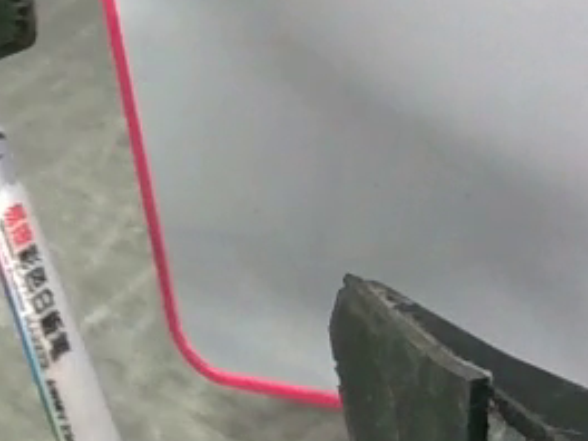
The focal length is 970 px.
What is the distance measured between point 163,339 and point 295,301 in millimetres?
121

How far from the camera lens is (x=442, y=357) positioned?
0.113 m

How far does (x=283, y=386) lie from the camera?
1.245 ft

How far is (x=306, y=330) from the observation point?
1.189 ft

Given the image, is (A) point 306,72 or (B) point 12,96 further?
(B) point 12,96

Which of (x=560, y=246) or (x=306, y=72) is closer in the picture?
(x=560, y=246)

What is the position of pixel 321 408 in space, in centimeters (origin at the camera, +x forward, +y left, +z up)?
(40.5, -0.9, -7.6)

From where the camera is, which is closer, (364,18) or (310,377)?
(364,18)

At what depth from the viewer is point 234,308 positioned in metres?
0.378

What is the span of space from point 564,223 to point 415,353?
0.613ft

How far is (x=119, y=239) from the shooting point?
1.691 feet

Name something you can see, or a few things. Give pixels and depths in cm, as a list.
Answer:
- marker (70,399): 15.7 cm

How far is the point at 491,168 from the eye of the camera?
29.8 centimetres

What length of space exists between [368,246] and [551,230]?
61 mm

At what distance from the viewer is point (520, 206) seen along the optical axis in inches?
11.75

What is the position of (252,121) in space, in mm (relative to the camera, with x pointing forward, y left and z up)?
(341, 16, 35)

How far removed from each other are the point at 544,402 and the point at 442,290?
0.226 m

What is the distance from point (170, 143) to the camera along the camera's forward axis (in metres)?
0.368
